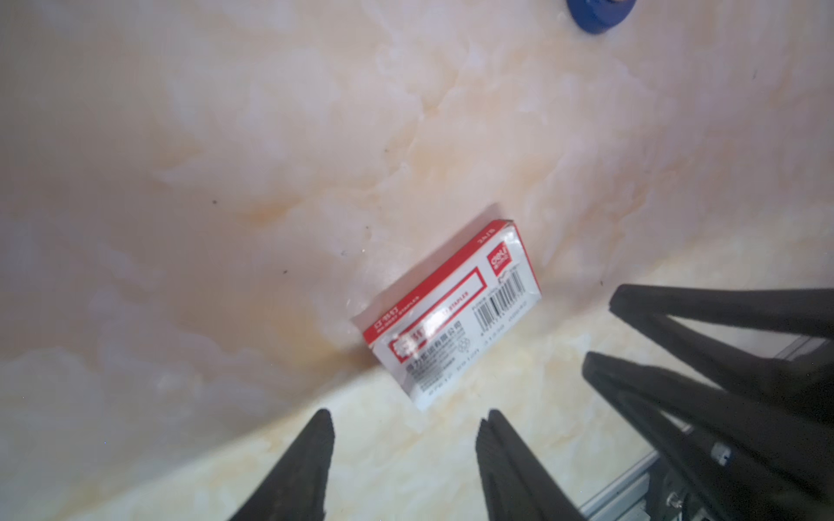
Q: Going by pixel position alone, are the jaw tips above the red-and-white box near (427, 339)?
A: No.
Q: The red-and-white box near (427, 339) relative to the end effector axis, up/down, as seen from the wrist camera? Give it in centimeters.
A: Moving 1.4 cm up aligns it.
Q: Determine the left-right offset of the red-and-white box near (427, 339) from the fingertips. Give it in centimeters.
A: Probably 0.8 cm to the right.
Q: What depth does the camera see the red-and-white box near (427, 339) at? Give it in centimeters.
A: The depth is 10.9 cm.
